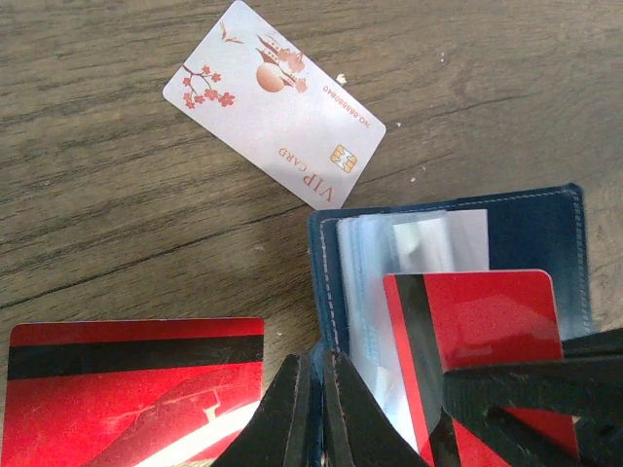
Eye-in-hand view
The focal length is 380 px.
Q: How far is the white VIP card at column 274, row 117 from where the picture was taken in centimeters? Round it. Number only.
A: 16
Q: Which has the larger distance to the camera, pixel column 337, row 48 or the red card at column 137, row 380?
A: pixel column 337, row 48
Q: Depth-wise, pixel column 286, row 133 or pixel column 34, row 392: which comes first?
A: pixel column 34, row 392
